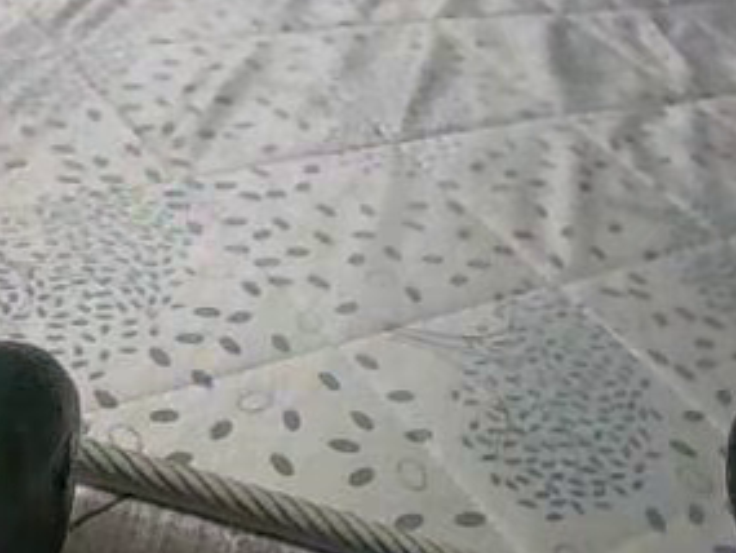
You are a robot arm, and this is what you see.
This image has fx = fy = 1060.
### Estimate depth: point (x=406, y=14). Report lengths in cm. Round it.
55 centimeters or so.

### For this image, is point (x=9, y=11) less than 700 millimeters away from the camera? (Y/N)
Y

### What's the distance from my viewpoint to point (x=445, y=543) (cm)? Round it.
It's 28 centimeters away.

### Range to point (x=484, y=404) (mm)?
Approximately 325 millimeters.

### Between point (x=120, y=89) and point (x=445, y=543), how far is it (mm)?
~240 millimeters

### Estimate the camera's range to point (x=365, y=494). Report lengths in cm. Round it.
It's about 28 centimeters away.

